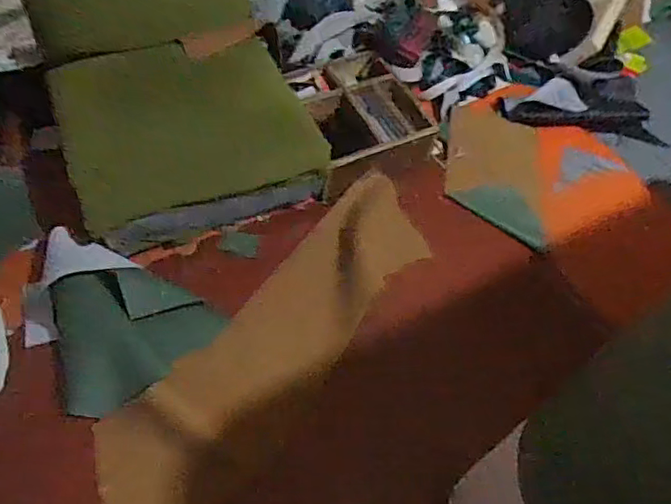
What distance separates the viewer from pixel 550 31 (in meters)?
1.169

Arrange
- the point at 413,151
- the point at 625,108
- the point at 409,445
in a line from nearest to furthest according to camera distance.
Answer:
the point at 409,445 → the point at 413,151 → the point at 625,108

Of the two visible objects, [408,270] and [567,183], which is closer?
[408,270]

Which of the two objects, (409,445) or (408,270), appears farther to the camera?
(408,270)

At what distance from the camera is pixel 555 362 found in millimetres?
830

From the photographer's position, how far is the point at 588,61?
1.119 metres

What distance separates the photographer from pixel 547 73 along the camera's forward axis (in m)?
1.132

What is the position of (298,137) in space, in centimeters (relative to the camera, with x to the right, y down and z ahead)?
(-5.8, -17.6, 90.1)

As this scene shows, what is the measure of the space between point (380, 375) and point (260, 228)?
0.932 feet

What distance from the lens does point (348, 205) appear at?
913 millimetres

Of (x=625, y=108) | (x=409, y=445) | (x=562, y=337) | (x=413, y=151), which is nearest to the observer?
(x=409, y=445)

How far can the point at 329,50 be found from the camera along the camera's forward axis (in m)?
1.013

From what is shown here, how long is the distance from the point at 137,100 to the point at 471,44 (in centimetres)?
64.0

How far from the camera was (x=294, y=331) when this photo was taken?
80.3 cm

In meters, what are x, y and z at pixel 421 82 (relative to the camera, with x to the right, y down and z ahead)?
(0.156, -0.307, 1.073)

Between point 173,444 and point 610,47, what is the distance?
41.00 inches

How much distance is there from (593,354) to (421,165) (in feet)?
1.263

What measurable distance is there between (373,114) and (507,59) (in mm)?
359

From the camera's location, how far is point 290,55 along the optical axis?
100.6 centimetres

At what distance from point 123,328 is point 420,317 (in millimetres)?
408

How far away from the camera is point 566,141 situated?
1.066 metres

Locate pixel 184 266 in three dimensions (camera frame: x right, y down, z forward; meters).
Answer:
(-0.217, 0.022, 0.829)

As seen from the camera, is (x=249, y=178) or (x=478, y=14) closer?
(x=249, y=178)
